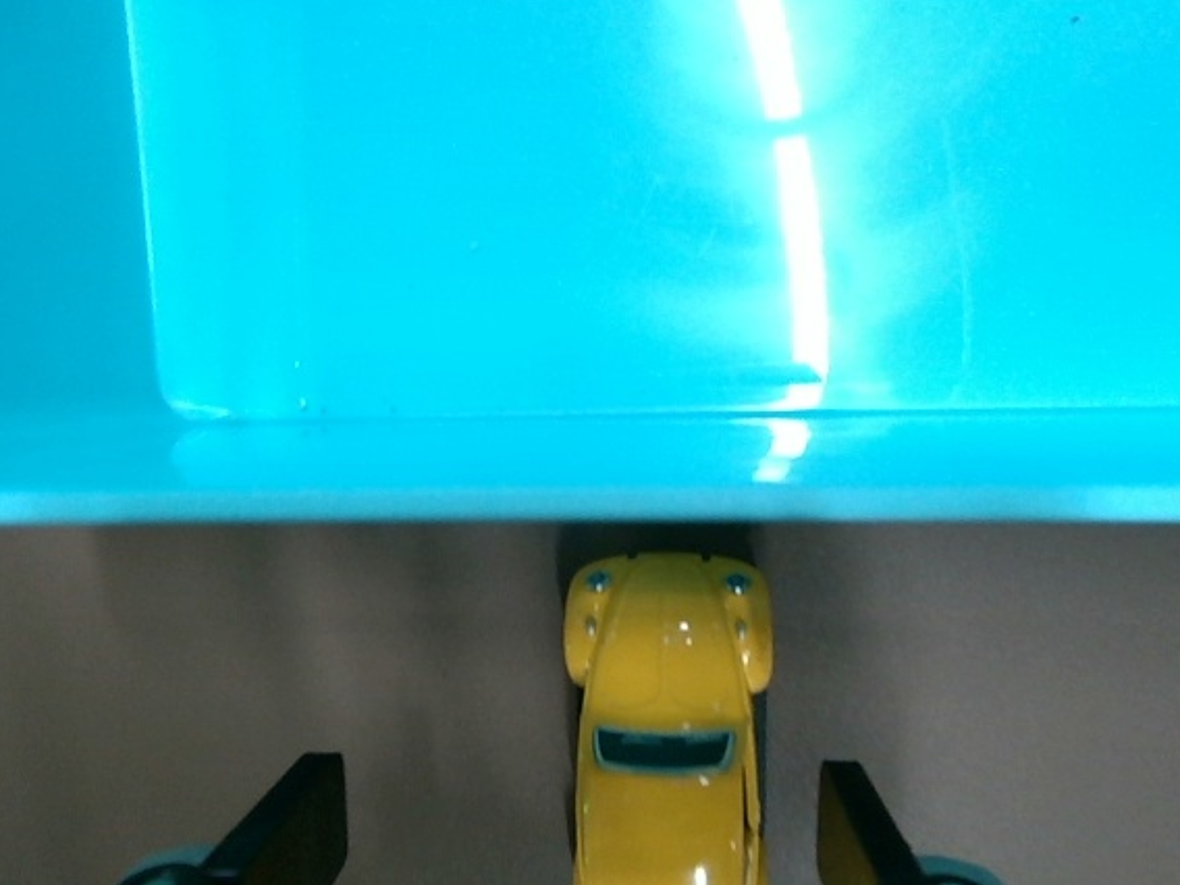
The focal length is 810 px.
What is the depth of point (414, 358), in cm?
19.6
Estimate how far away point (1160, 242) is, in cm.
17.7
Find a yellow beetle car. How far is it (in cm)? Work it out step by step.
Pixel: (665, 632)
Edges: (576, 770), (759, 770)
Apparent size = 759 − 576 = 183 px
True size ≈ 4.1 cm
Distance from the camera = focal length × true size / apparent size = 810 × 4.1 / 183 = 18.1 cm
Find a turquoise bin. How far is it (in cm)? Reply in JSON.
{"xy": [366, 254], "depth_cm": 19.5}
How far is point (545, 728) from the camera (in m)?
0.21
